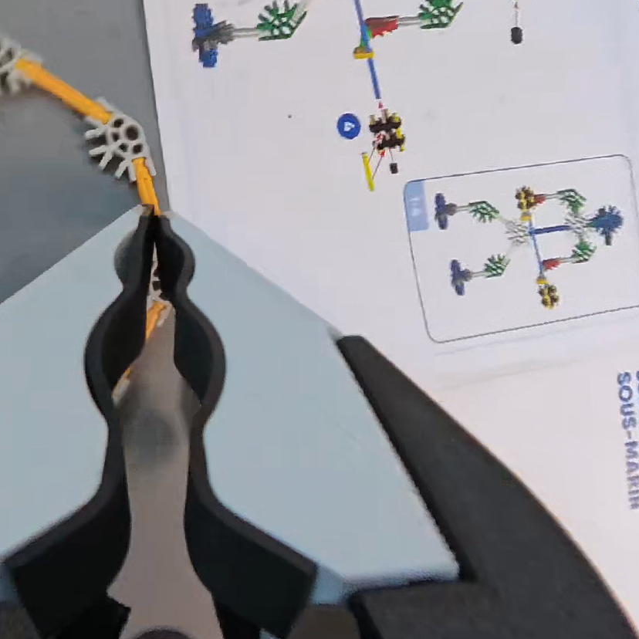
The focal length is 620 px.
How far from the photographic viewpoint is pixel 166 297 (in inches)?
5.12

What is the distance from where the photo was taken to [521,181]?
19.8 centimetres

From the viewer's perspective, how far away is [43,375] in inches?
3.23

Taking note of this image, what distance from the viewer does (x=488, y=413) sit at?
0.642ft

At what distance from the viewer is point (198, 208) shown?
15.6 centimetres

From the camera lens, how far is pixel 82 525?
65 millimetres
